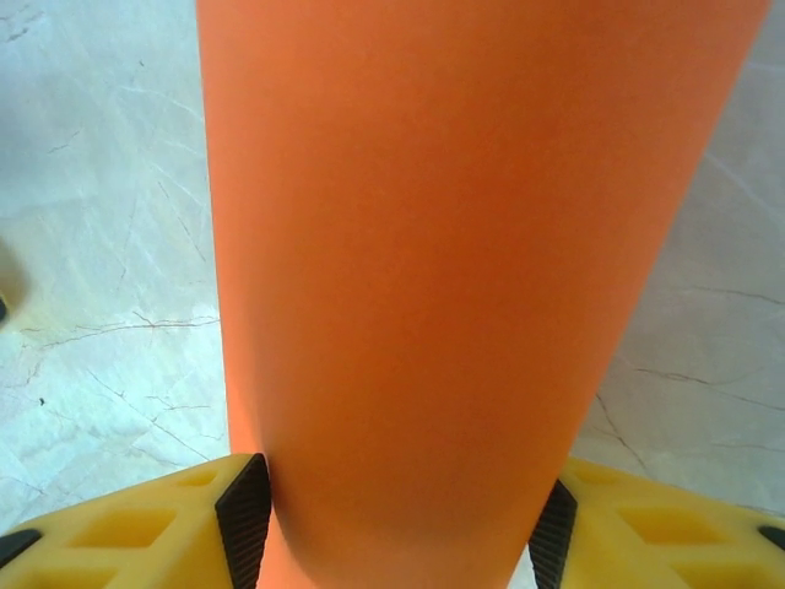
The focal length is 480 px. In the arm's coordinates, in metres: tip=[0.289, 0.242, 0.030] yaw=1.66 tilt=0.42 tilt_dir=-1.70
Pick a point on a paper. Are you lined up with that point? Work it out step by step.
Paper: pixel (466, 246)
Where the gripper would land: (394, 477)
Offset right in the picture ≈ 0.013 m
Offset up in the picture ≈ 0.049 m
Picture right, in the arm's axes = (cos(yaw), sin(yaw)) = (cos(1.66), sin(1.66)) = (-0.089, 0.996)
Picture up, in the arm's axes = (-sin(yaw), cos(yaw)) = (-0.996, -0.089)
Move = offset right * picture right + offset up * picture up = 0.013 * (-0.089, 0.996) + 0.049 * (-0.996, -0.089) = (-0.050, 0.009) m
Target = tip + move = (0.289, 0.242) + (-0.050, 0.009) = (0.239, 0.251) m
Length of the move = sqrt((-0.050)^2 + 0.009^2) = 0.051 m
Lined up (within 0.02 m)? 0.051 >= 0.02, so no
